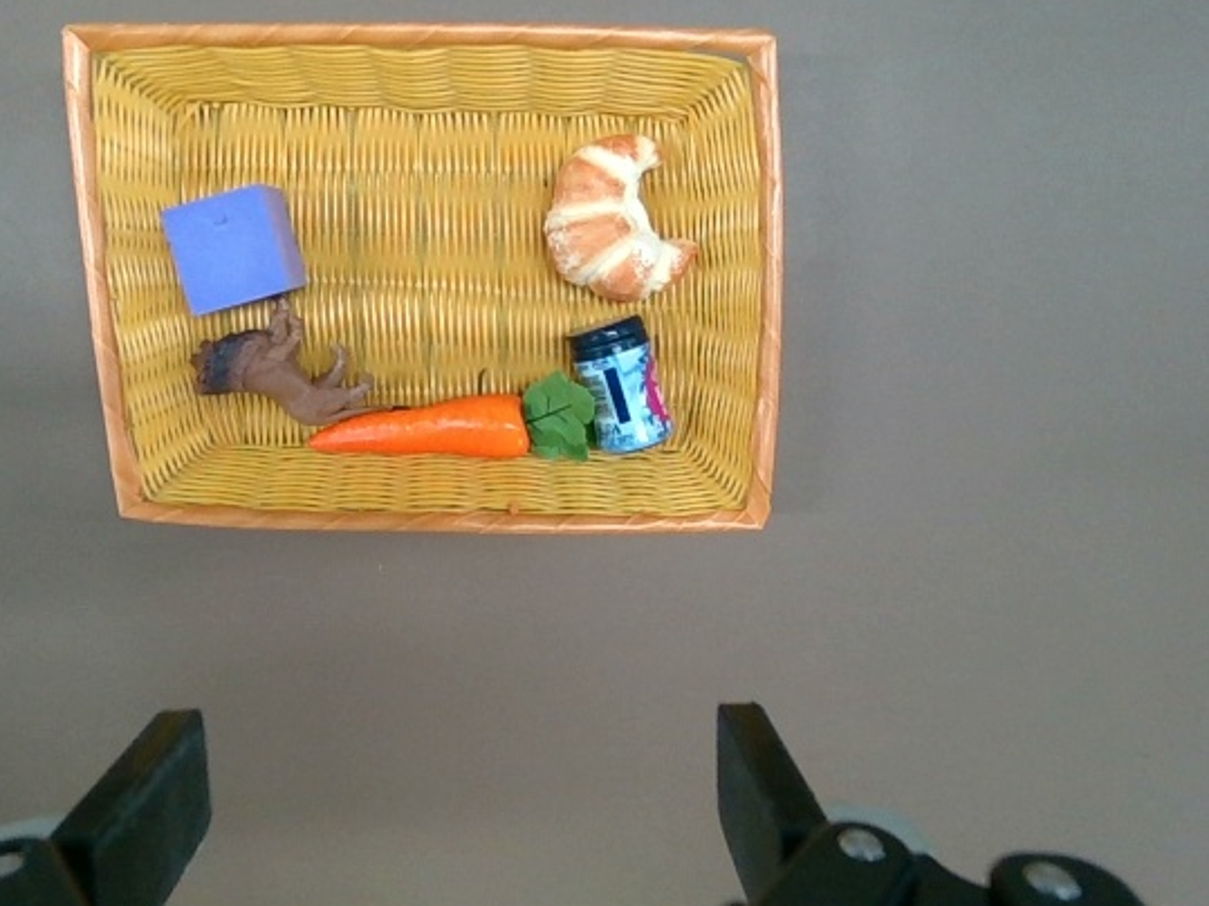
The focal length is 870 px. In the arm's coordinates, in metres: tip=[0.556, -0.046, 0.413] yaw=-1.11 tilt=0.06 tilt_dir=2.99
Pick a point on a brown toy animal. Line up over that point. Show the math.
Brown toy animal: pixel (256, 359)
Going straight down, the gripper lands at: (520, 399)
Gap right in the image ~ -0.161 m
Gap up in the image ~ 0.026 m
Image right, in the arm's axes = (cos(yaw), sin(yaw)) = (cos(-1.11), sin(-1.11)) = (0.445, -0.896)
Image up, in the arm's axes = (-sin(yaw), cos(yaw)) = (0.896, 0.445)
Move = gap right * image right + gap up * image up = -0.161 * (0.445, -0.896) + 0.026 * (0.896, 0.445) = (-0.048, 0.156) m
New position = tip + move = (0.556, -0.046) + (-0.048, 0.156) = (0.508, 0.110) m
Length of the move = sqrt((-0.048)**2 + 0.156**2) = 0.163 m
Lined up to begin with (within 0.02 m)? 0.163 >= 0.02, so no
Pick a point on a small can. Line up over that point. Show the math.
Small can: pixel (615, 364)
Going straight down, the gripper lands at: (520, 399)
Gap right in the image ~ 0.057 m
Gap up in the image ~ 0.024 m
Image right, in the arm's axes = (cos(yaw), sin(yaw)) = (cos(-1.11), sin(-1.11)) = (0.445, -0.896)
Image up, in the arm's axes = (-sin(yaw), cos(yaw)) = (0.896, 0.445)
Move = gap right * image right + gap up * image up = 0.057 * (0.445, -0.896) + 0.024 * (0.896, 0.445) = (0.047, -0.040) m
New position = tip + move = (0.556, -0.046) + (0.047, -0.040) = (0.603, -0.086) m
Length of the move = sqrt(0.047**2 + (-0.040)**2) = 0.062 m
Lined up to begin with (within 0.02 m)? 0.062 >= 0.02, so no
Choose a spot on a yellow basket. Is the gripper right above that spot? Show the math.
Yellow basket: pixel (416, 142)
Going straight down, the gripper lands at: (520, 399)
Gap right in the image ~ -0.064 m
Gap up in the image ~ 0.158 m
Image right, in the arm's axes = (cos(yaw), sin(yaw)) = (cos(-1.11), sin(-1.11)) = (0.445, -0.896)
Image up, in the arm's axes = (-sin(yaw), cos(yaw)) = (0.896, 0.445)
Move = gap right * image right + gap up * image up = -0.064 * (0.445, -0.896) + 0.158 * (0.896, 0.445) = (0.113, 0.128) m
New position = tip + move = (0.556, -0.046) + (0.113, 0.128) = (0.669, 0.082) m
Length of the move = sqrt(0.113**2 + 0.128**2) = 0.171 m
Lined up (within 0.02 m)? 0.171 >= 0.02, so no
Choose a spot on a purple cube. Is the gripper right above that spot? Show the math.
Purple cube: pixel (232, 241)
Going straight down, the gripper lands at: (520, 399)
Gap right in the image ~ -0.161 m
Gap up in the image ~ 0.098 m
Image right, in the arm's axes = (cos(yaw), sin(yaw)) = (cos(-1.11), sin(-1.11)) = (0.445, -0.896)
Image up, in the arm's axes = (-sin(yaw), cos(yaw)) = (0.896, 0.445)
Move = gap right * image right + gap up * image up = -0.161 * (0.445, -0.896) + 0.098 * (0.896, 0.445) = (0.016, 0.188) m
New position = tip + move = (0.556, -0.046) + (0.016, 0.188) = (0.572, 0.142) m
Length of the move = sqrt(0.016**2 + 0.188**2) = 0.189 m
Lined up (within 0.02 m)? 0.189 >= 0.02, so no
